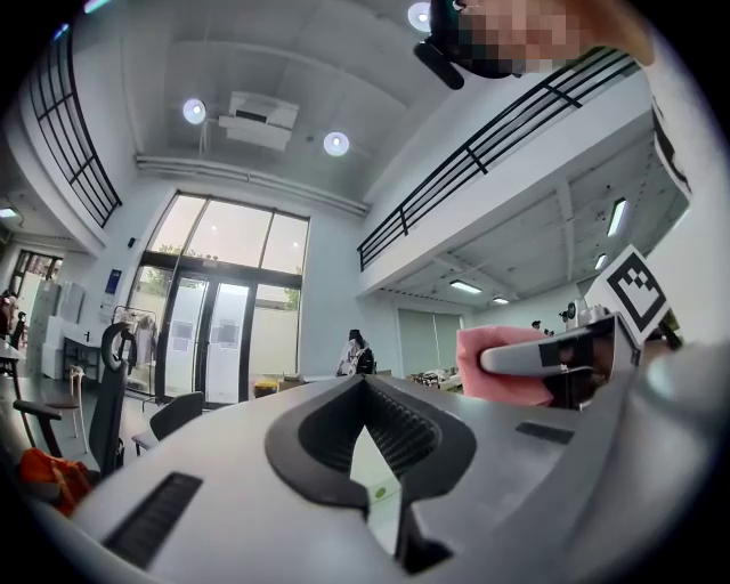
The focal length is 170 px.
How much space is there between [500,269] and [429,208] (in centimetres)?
236.7

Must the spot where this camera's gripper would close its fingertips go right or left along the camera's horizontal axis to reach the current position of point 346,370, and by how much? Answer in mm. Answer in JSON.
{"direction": "left", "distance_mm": 267}

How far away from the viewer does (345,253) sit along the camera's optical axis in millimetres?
4199

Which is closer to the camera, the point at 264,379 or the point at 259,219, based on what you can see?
the point at 264,379

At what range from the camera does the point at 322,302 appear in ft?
11.52

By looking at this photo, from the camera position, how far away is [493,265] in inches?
124.58

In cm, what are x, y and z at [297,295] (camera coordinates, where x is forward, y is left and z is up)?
(356.5, 142.4, -8.5)

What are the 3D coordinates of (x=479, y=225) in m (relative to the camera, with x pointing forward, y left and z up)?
(1.782, -1.402, 0.809)

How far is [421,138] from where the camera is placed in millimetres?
2779

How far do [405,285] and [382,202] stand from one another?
2.16m

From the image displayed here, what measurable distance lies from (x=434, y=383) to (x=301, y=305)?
3.76 metres

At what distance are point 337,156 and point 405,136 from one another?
6.108 ft

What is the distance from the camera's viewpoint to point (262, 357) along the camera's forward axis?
2828 millimetres

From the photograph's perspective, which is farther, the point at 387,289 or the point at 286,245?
the point at 387,289

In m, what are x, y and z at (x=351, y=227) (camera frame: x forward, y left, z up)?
(4.593, 0.322, 1.786)

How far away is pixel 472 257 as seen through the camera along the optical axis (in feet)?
9.44

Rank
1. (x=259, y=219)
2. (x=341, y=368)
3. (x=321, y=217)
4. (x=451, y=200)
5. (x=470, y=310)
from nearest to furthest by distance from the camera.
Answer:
1. (x=451, y=200)
2. (x=341, y=368)
3. (x=259, y=219)
4. (x=321, y=217)
5. (x=470, y=310)

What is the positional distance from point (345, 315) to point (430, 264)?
6.677 feet

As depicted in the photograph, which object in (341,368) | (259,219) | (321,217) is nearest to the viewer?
(341,368)

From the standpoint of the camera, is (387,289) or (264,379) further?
(387,289)

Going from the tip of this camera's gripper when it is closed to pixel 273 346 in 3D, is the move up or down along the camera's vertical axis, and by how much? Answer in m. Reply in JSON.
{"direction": "down", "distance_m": 0.980}

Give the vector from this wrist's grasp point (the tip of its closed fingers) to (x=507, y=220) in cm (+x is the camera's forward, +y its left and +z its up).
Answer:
(183.4, -203.8, 107.4)

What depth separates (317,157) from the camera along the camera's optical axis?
3.85 metres

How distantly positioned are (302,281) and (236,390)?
96.54 inches

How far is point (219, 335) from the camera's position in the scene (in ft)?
8.31

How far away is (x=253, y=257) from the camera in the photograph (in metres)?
3.29

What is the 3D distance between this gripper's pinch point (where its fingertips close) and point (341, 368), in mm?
2693
